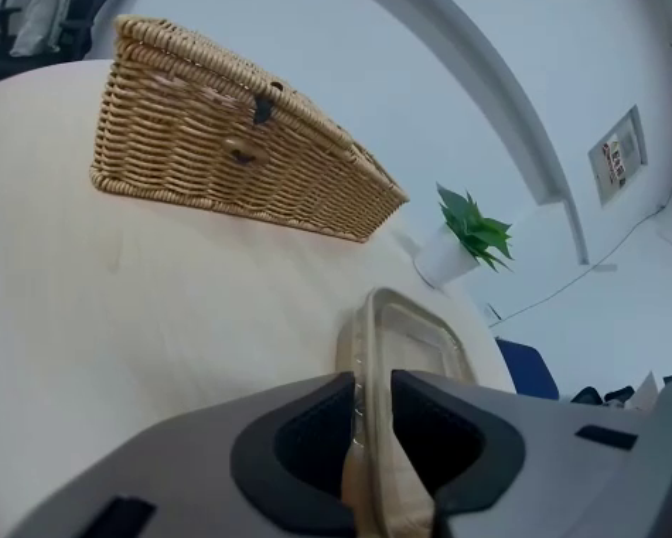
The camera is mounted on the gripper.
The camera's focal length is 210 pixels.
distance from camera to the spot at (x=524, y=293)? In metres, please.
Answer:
1.132
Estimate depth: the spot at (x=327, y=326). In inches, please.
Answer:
6.5
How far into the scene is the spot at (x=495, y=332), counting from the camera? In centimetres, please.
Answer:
130.8
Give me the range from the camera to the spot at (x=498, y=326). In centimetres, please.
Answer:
129.8
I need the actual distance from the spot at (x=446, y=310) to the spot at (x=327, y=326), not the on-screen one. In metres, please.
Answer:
0.287
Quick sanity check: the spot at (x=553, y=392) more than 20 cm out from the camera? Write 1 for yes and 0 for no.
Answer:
1
